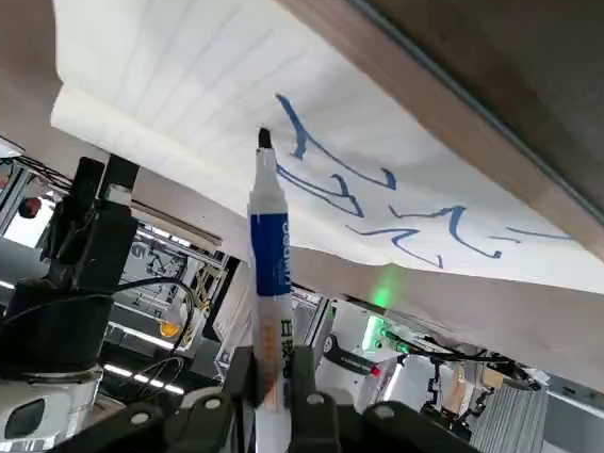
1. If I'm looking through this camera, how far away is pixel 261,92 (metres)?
About 0.115 metres
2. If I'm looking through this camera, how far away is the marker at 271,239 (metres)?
About 0.127 metres
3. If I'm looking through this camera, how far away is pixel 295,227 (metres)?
About 0.289 metres
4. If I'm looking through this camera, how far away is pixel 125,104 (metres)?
About 0.173 metres
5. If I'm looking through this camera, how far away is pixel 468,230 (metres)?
About 0.158 metres
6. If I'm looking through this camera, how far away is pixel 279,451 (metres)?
About 0.137 metres
